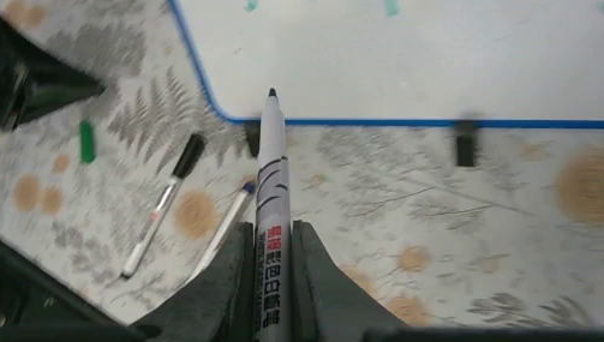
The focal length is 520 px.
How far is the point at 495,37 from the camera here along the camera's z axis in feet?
0.96

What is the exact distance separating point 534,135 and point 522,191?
0.120ft

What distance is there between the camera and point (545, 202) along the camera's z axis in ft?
1.07

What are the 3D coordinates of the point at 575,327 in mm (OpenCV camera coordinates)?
(158, 91, 308)

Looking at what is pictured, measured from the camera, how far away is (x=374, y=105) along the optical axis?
1.143 ft

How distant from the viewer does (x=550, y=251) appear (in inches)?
12.60

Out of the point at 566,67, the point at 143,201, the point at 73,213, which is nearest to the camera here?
the point at 566,67

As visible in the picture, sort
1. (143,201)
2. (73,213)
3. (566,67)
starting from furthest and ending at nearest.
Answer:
1. (73,213)
2. (143,201)
3. (566,67)

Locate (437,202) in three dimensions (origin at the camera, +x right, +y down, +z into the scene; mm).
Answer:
(90, 21, 352)

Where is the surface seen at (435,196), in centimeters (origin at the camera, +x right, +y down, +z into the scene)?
(8.9, 1.7, 35.4)

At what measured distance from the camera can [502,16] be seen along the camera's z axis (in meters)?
0.28

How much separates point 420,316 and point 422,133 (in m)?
0.12

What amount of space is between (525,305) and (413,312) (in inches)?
2.67

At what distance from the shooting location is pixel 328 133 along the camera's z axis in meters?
0.39

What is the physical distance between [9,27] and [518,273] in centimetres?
42.7

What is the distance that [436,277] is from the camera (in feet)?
1.13

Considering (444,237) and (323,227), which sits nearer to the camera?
(444,237)

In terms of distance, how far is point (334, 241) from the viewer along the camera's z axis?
0.38 meters

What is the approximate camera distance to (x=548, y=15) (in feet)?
0.90

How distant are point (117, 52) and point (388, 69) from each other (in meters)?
0.30

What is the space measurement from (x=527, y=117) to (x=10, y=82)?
1.197ft

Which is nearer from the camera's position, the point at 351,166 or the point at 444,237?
the point at 444,237

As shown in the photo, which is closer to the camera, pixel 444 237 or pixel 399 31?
pixel 399 31
